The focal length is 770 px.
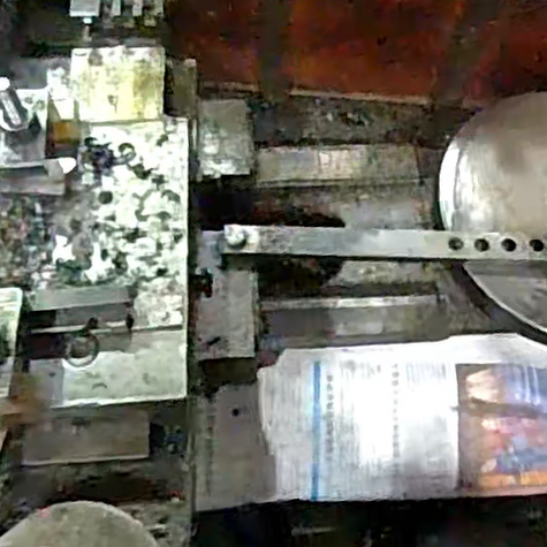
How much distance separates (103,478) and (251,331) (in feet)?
0.388

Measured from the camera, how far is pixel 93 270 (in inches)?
17.52

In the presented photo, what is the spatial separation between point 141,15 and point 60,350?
0.856 ft

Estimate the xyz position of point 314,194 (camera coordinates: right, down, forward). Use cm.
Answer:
(3.1, -6.1, 57.7)

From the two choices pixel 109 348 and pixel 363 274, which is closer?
pixel 109 348

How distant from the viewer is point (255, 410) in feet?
1.936

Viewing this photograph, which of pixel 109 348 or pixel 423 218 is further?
pixel 423 218

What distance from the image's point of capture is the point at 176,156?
18.72 inches

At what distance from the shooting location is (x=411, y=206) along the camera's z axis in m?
0.570

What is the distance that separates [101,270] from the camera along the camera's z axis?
44.6 centimetres

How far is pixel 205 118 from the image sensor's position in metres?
0.548

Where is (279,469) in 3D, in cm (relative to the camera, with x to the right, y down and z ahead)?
(0.5, 14.0, 59.1)

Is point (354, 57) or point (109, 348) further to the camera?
point (354, 57)

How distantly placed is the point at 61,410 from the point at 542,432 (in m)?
0.360

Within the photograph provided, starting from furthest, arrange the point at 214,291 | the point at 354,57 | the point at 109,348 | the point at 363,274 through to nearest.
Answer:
the point at 354,57, the point at 363,274, the point at 214,291, the point at 109,348

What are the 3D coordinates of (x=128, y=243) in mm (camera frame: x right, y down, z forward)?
(-84, -18, 453)

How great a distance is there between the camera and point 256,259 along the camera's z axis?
0.514 m

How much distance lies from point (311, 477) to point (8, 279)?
0.271 meters

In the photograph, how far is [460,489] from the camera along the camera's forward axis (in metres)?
0.601

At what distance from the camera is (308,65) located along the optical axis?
70.9 centimetres

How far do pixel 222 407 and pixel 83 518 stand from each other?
0.584ft

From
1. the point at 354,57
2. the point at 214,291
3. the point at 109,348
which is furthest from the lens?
the point at 354,57

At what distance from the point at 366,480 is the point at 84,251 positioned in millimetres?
278
